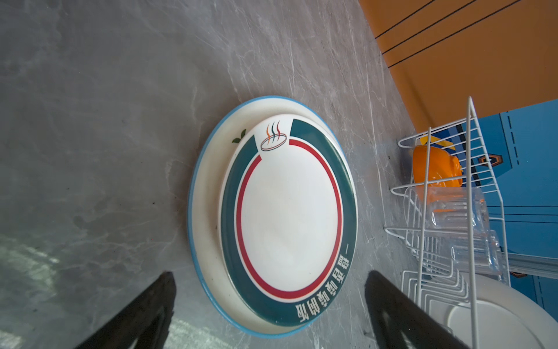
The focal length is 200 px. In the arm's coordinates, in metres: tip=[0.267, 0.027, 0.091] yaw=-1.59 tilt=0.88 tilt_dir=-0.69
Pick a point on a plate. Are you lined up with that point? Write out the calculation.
Plate: pixel (287, 204)
Where the gripper would land if lowered straight down: (222, 261)
Gap right in the image ~ 0.078 m
Gap up in the image ~ 0.039 m
Image right, in the arm's axes = (cos(yaw), sin(yaw)) = (cos(-1.59), sin(-1.59)) = (-0.019, -1.000)
Image up, in the arm's axes = (-sin(yaw), cos(yaw)) = (1.000, -0.019)
Move = gap right * image right + gap up * image up = 0.078 * (-0.019, -1.000) + 0.039 * (1.000, -0.019) = (0.038, -0.079) m
Goal = tip + move = (0.267, 0.027) + (0.038, -0.079) = (0.305, -0.052) m
Distance to move = sqrt(0.038**2 + (-0.079)**2) = 0.088 m
Lined up (within 0.02 m)? 0.088 >= 0.02, so no
